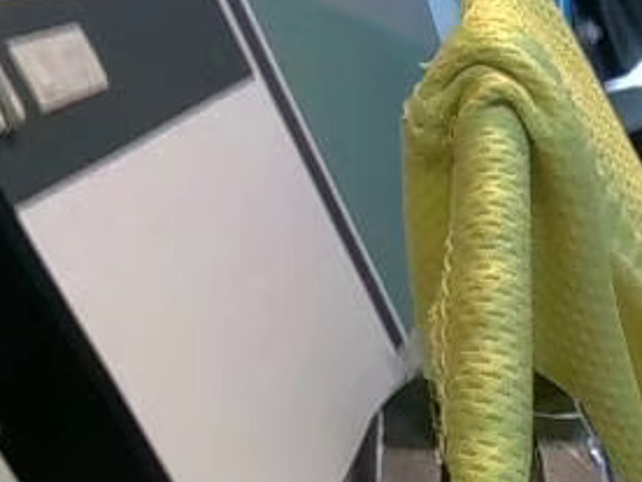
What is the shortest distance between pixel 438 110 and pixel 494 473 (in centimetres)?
4.2

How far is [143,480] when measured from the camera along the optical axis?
997mm

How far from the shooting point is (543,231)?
0.098 m

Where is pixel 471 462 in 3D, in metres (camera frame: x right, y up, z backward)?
(0.012, -0.018, -0.077)

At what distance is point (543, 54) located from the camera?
9.8 centimetres

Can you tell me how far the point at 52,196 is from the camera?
102.8cm

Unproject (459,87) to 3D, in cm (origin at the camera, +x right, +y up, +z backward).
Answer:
(1.5, 1.6, -9.9)

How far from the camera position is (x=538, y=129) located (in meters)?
0.094

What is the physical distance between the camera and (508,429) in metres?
0.078

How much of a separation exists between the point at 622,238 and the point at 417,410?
3.9 centimetres

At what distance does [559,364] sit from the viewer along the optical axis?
0.100 metres

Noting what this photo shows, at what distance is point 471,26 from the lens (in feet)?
0.330

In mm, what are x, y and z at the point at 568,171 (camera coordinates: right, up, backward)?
(26, 7, -96)

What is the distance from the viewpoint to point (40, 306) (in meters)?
0.972
